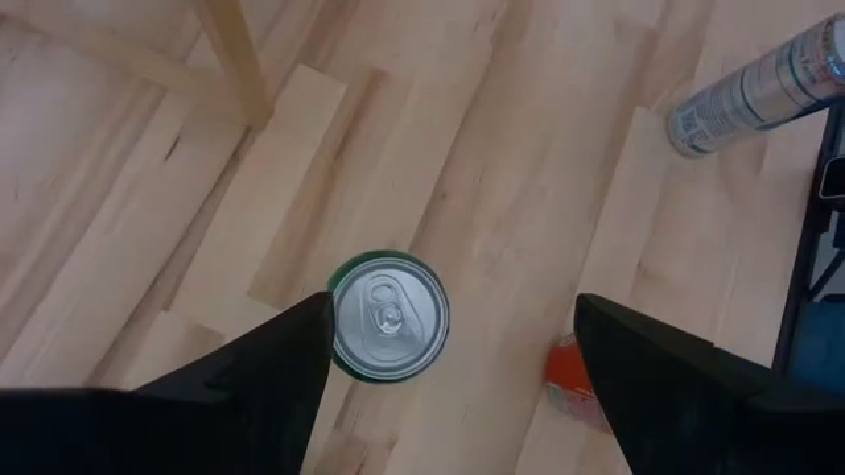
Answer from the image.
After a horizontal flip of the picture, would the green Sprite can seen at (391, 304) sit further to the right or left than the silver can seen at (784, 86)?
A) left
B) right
B
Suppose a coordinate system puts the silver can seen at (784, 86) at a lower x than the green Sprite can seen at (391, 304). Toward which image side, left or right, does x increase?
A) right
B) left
B
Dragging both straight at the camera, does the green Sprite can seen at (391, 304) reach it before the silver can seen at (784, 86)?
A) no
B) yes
B
